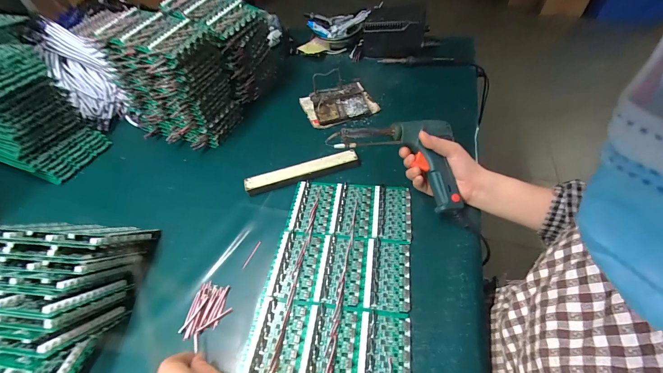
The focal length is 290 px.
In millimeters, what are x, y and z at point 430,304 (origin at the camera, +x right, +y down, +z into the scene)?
(123, 145, 364)

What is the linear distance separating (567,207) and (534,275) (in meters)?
0.160

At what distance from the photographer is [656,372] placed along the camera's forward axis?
176 mm

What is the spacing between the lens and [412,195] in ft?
1.545

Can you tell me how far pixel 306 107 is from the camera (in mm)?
655

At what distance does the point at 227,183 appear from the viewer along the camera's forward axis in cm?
54.0

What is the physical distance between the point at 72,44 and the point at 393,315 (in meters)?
0.929

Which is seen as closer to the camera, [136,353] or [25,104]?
[136,353]

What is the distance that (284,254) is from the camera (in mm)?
422

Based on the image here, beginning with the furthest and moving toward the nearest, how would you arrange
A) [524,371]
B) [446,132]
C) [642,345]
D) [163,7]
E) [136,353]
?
[163,7], [446,132], [136,353], [524,371], [642,345]

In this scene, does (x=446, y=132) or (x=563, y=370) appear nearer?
(x=563, y=370)

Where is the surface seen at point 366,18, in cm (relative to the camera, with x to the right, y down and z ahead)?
(9.0, -43.9, 76.9)

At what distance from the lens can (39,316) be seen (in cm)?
30.0

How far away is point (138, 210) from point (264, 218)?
0.248 meters

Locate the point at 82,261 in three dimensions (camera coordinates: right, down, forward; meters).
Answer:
(-0.294, 0.088, 0.348)

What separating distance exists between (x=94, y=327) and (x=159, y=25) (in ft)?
1.583

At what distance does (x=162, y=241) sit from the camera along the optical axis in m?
0.471

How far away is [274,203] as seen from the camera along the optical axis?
0.488m

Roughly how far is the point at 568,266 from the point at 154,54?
0.601 m

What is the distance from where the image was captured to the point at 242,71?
64.4cm

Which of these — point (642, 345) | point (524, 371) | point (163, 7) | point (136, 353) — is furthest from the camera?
point (163, 7)

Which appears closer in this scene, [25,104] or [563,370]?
[563,370]

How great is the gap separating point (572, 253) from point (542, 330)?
2.88 inches
